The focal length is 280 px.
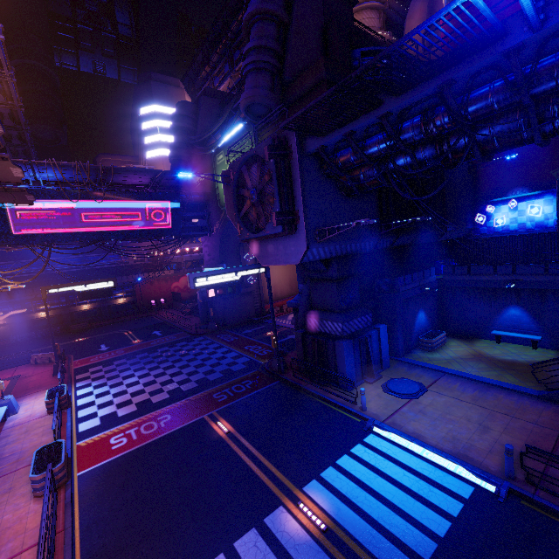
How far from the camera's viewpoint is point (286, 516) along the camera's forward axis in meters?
8.60

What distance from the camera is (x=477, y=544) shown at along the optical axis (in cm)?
724

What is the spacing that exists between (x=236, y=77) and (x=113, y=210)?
131ft

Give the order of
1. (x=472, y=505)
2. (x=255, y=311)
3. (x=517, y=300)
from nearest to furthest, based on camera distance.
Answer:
(x=472, y=505), (x=517, y=300), (x=255, y=311)

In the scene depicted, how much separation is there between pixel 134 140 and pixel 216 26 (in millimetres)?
24872

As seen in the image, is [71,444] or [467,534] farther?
[71,444]

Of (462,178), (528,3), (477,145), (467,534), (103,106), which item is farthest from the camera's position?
(103,106)

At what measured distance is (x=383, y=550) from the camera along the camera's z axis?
290 inches

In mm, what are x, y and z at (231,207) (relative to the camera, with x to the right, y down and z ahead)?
(-2999, -4540, 17609)

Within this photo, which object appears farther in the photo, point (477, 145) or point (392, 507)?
point (477, 145)

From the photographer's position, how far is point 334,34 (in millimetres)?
18891

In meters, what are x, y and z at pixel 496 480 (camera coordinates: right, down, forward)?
(6.80, 6.31, 8.76)

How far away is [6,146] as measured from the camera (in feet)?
108

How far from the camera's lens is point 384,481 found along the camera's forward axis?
9.43 metres

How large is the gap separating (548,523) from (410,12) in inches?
1808

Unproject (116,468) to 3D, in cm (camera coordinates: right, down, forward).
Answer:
(-673, 781, 1154)

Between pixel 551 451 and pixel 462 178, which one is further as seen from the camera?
pixel 462 178

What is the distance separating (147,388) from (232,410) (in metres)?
7.48

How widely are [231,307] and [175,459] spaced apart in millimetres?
21121

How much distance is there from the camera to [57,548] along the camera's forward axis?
27.0 ft

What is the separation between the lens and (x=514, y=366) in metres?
15.4

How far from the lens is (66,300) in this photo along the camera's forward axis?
139 ft

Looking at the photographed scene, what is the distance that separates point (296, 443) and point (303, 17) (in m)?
25.0
